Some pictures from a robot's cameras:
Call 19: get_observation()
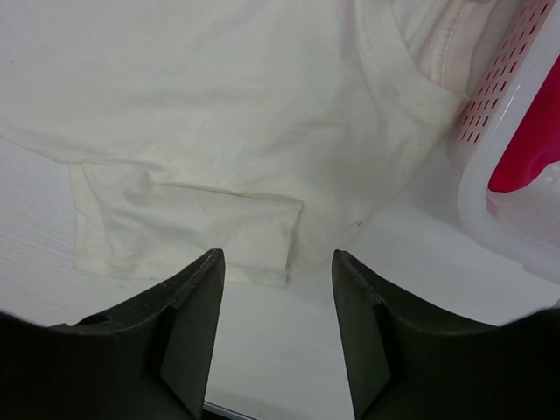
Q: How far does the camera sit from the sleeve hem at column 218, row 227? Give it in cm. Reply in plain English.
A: The sleeve hem at column 218, row 227 appears at a camera distance of 28.7 cm.
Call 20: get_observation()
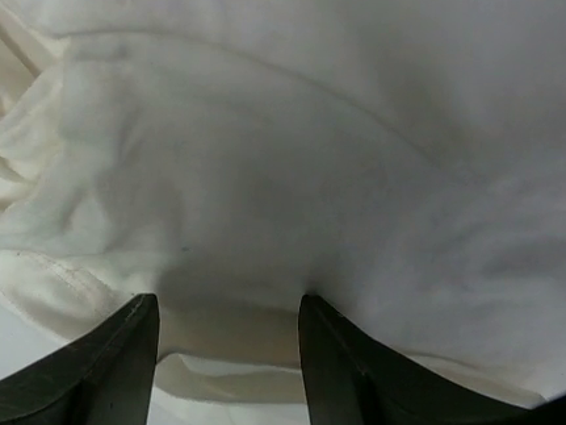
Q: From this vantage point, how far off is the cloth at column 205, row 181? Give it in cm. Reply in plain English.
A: Looking through the camera, the cloth at column 205, row 181 is about 11.8 cm away.
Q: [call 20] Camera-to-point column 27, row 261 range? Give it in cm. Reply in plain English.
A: The photo places point column 27, row 261 at a depth of 14.7 cm.
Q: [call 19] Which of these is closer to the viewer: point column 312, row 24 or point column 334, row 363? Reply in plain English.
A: Of the two, point column 312, row 24 and point column 334, row 363, the one nearest the camera is point column 312, row 24.
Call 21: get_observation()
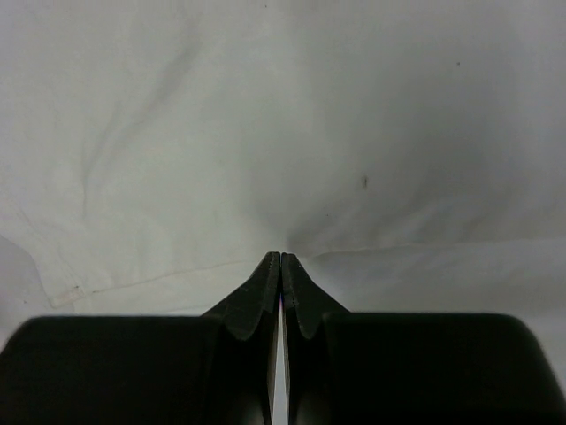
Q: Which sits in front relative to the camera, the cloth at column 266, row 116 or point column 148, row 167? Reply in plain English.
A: When the cloth at column 266, row 116 and point column 148, row 167 are compared by distance to the camera, the closer is the cloth at column 266, row 116.
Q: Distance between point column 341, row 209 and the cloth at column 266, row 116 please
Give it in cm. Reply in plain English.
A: The distance from point column 341, row 209 to the cloth at column 266, row 116 is 5.1 cm.
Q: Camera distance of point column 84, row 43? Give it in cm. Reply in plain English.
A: Along the camera's viewing axis, point column 84, row 43 is 14.5 cm out.
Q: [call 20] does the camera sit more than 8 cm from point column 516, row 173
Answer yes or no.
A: yes
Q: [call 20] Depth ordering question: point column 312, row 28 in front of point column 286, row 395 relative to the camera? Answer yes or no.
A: yes
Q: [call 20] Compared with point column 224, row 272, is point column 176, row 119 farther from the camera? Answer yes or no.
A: no
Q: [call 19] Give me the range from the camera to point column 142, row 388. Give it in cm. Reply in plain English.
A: The range from the camera to point column 142, row 388 is 6.4 cm.
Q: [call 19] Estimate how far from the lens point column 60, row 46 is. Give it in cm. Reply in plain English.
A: Point column 60, row 46 has a depth from the camera of 23.6 cm.
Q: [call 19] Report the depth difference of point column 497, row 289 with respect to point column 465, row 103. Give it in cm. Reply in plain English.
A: The depth of point column 497, row 289 minus the depth of point column 465, row 103 comes out to 6.0 cm.
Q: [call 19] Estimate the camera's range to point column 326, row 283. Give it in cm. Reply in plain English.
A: The distance between the camera and point column 326, row 283 comes out to 30.9 cm.
